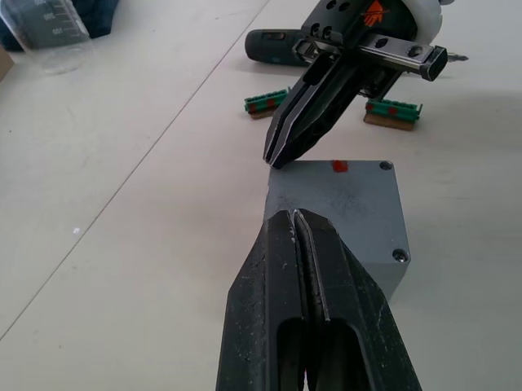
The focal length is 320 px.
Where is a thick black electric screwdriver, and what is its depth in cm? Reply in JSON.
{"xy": [273, 46], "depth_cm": 34.2}
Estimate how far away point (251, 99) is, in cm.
30.5
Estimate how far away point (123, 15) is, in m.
0.499
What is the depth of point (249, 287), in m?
0.064
